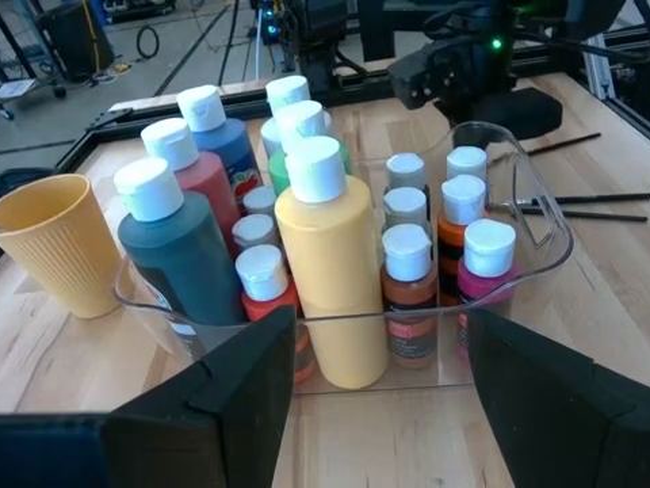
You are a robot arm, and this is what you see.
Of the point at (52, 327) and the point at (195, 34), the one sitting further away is the point at (195, 34).
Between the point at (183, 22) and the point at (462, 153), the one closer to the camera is the point at (462, 153).
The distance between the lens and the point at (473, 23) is 1.2 feet.
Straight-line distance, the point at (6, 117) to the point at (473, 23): 13.8 feet.
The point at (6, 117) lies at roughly 11.6 feet from the camera.
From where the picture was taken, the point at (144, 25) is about 15.0 feet away.
